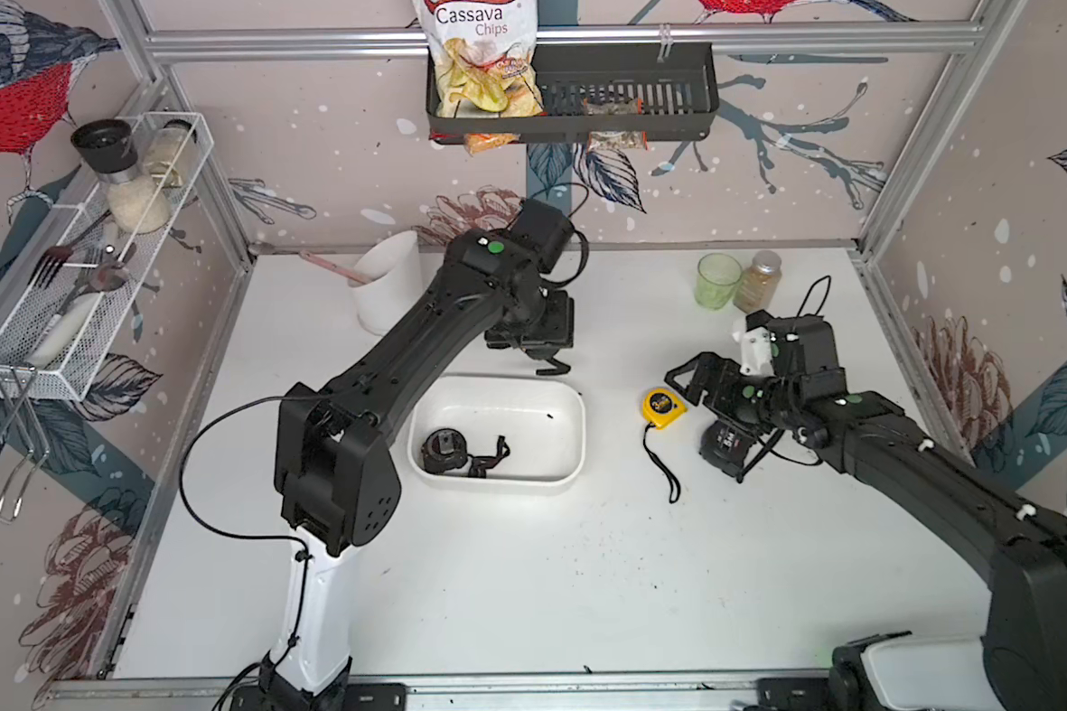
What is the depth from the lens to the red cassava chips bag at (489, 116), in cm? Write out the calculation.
Edges: (436, 116), (542, 117)
Real span: about 14.6 cm
Span in pixels = sqrt((542 - 436)^2 + (117 - 116)^2) = 106 px
Focal length: about 660 px
Distance = focal length * real span / span in pixels = 660 * 14.6 / 106 = 90.9 cm
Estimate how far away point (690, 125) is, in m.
0.939
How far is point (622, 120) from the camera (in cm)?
92.4
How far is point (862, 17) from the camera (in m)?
0.970
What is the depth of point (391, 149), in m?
1.128
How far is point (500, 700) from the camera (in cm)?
76.8
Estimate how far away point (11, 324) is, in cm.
66.9
